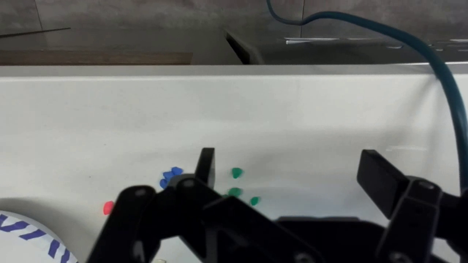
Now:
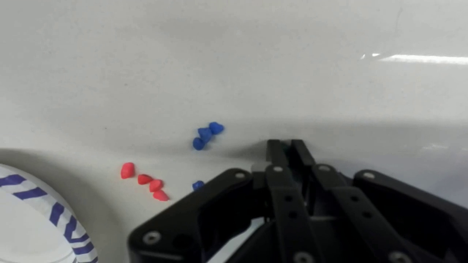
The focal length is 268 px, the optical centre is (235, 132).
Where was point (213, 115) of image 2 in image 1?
[174, 162]
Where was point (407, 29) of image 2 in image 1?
[306, 97]
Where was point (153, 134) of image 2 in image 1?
[127, 179]
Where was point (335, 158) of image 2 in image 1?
[270, 186]
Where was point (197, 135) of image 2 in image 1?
[162, 177]
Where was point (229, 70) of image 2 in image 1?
[183, 130]
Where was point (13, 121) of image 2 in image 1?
[14, 176]
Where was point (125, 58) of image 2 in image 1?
[104, 126]
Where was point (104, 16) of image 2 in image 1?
[87, 99]
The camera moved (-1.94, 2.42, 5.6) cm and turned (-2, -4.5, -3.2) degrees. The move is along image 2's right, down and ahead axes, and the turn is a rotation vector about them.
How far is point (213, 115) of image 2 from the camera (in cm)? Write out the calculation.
In image 1: (174, 162)
Lens distortion: small
Without the rotation = (174, 162) rotated by (2, 4.5, 3.2) degrees = (195, 149)
Disparity in y = 149 - 115 = 34 px
Pixels from centre = 149 - 132 = 17 px
Depth = (focal length × move down - pixels from centre × move ahead) / disparity = (268 × 2.42 - 17 × 5.6) / 34 = (648.56 - 95.2) / 34 = 553.36 / 34 = 16.3 cm
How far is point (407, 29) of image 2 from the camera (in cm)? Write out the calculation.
In image 1: (306, 97)
Lens distortion: small
Without the rotation = (306, 97) rotated by (2, 4.5, 3.2) degrees = (332, 91)
Disparity in x = 332 - 407 = -75 px
Pixels from centre = 332 - 235 = 97 px
Depth = (focal length × move right - pixels from centre × move ahead) / disparity = (268 × (-1.94) - 97 × 5.6) / (-75) = (-519.92 - 543.2) / (-75) = -1063.12 / (-75) = 14.2 cm
